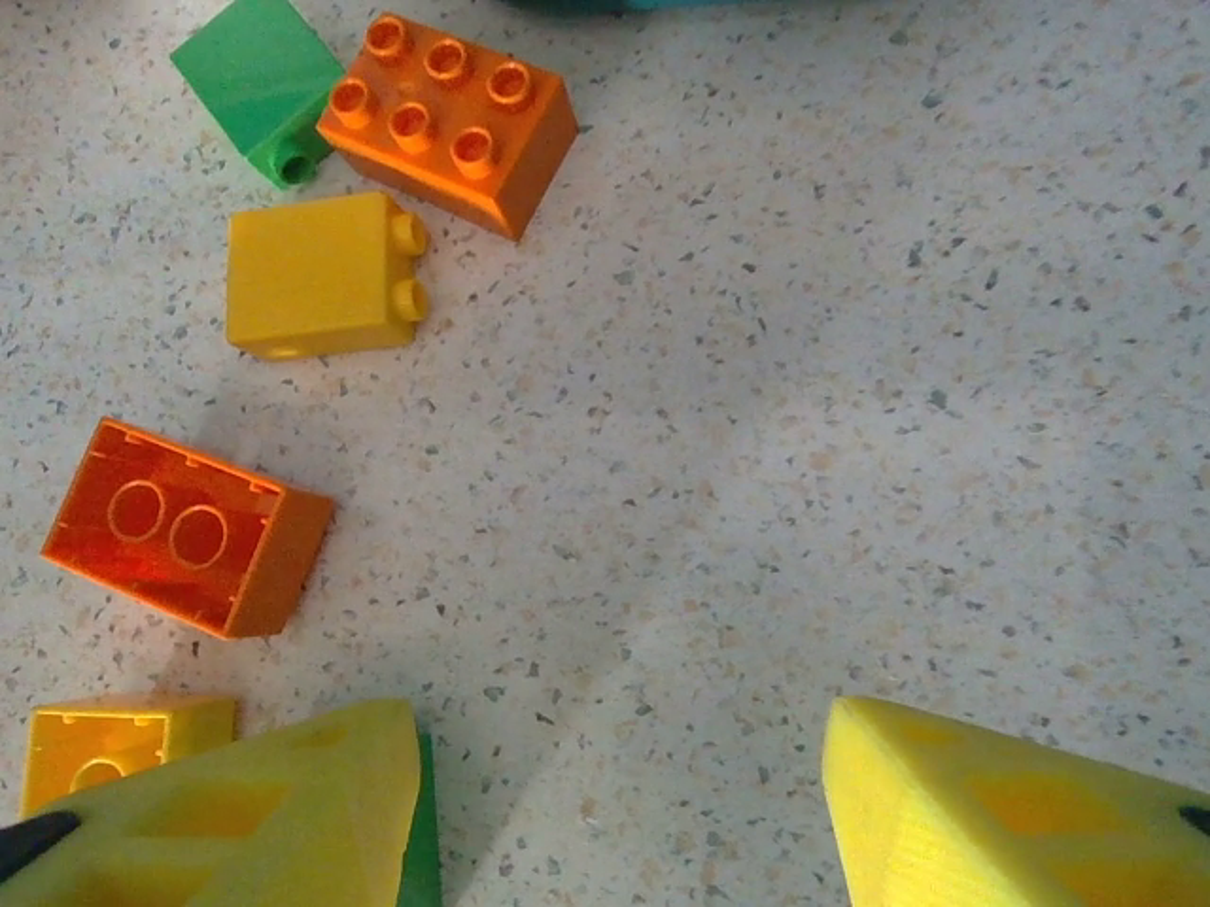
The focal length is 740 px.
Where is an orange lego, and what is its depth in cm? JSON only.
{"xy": [435, 114], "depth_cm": 15.9}
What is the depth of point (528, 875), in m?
0.148
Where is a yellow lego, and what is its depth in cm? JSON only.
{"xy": [322, 274], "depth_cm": 16.2}
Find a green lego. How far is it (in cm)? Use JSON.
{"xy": [254, 65], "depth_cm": 17.4}
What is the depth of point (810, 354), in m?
0.157
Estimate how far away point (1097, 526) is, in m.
0.143
